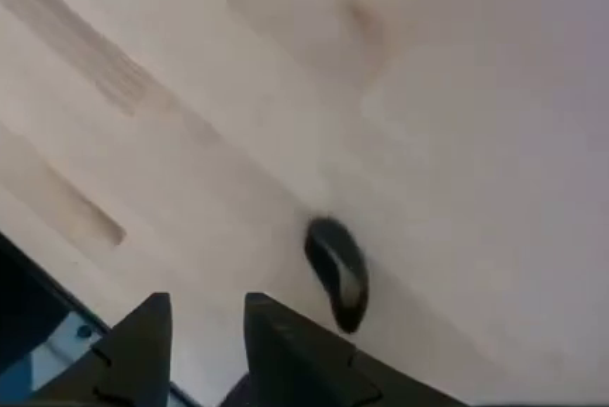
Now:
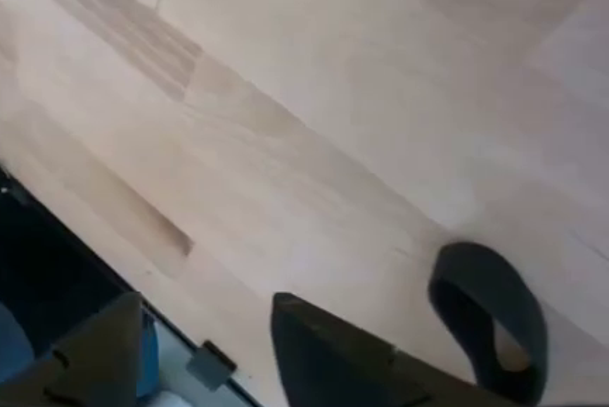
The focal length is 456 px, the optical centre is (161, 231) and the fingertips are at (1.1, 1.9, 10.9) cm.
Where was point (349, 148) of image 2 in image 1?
[253, 153]
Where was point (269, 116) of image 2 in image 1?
[199, 130]
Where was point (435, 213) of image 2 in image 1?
[302, 196]
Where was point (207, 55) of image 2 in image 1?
[155, 81]
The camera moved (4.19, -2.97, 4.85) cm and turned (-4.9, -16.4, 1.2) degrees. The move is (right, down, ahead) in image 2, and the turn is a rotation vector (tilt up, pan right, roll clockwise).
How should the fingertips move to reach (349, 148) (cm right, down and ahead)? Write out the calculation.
Match in image 1: (253, 153)
Lens distortion: small
With the camera's turn undone = (253, 153) rotated by (4.9, 16.4, -1.2) degrees = (403, 97)
Parallax in x = 403 − 349 = 54 px
Pixels from centre = 403 − 161 = 242 px
Depth = (focal length × move right − pixels from centre × move ahead) ÷ parallax = (456 × 4.19 − 242 × 4.85) ÷ 54 = (1910.64 − 1173.7) ÷ 54 = 736.94 ÷ 54 = 13.6 cm
Right of the camera = (x − centre x) × depth ÷ focal length = (349 − 161) × 13.6 ÷ 456 = 5.6 cm
Down from the camera = (y − centre y) × depth ÷ focal length = (148 − 231) × 13.6 ÷ 456 = -2.5 cm
From the fingertips = (right, down, depth) − fingertips = (5.6, -2.5, 13.6) − (1.1, 1.9, 10.9) = (4.5, -4.4, 2.7) cm
Would the fingertips close on that exact spot? no
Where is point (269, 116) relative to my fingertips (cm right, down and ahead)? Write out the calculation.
Match in image 1: (199, 130)
Lens distortion: small
With the camera's turn undone = (199, 130) rotated by (4.9, 16.4, -1.2) degrees = (337, 77)
Parallax in x = 337 − 269 = 68 px
Pixels from centre = 337 − 161 = 176 px
Depth = (focal length × move right − pixels from centre × move ahead) ÷ parallax = (456 × 4.19 − 176 × 4.85) ÷ 68 = (1910.64 − 853.6) ÷ 68 = 1057.04 ÷ 68 = 15.5 cm
Right of the camera = (x − centre x) × depth ÷ focal length = (269 − 161) × 15.5 ÷ 456 = 3.7 cm
Down from the camera = (y − centre y) × depth ÷ focal length = (116 − 231) × 15.5 ÷ 456 = -3.9 cm
From the fingertips = (right, down, depth) − fingertips = (3.7, -3.9, 15.5) − (1.1, 1.9, 10.9) = (2.6, -5.8, 4.6) cm
Would the fingertips close on that exact spot? no
